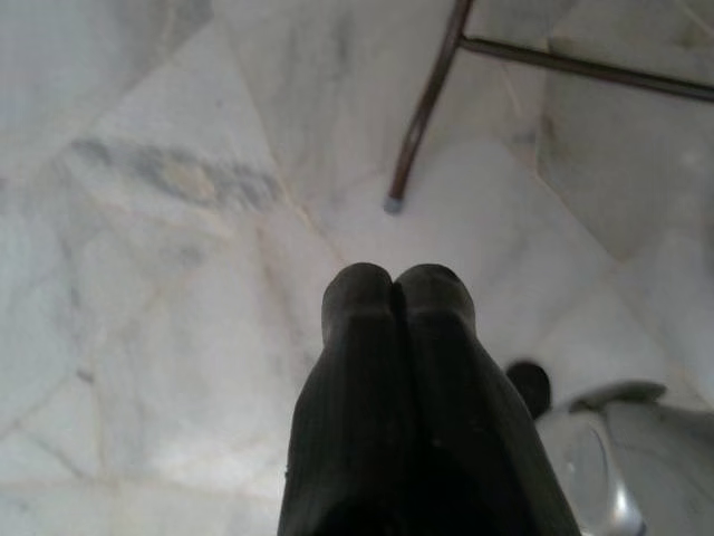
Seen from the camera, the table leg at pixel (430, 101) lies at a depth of 56.3 centimetres.
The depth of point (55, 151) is 77.1 centimetres.
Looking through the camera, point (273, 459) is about 64.7 centimetres away.
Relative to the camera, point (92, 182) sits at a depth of 74.9 centimetres.
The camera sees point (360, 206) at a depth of 66.8 centimetres.
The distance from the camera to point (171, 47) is 76.1 centimetres.
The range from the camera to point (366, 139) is 68.0 centimetres.
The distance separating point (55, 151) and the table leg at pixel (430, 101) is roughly 63.0 centimetres.
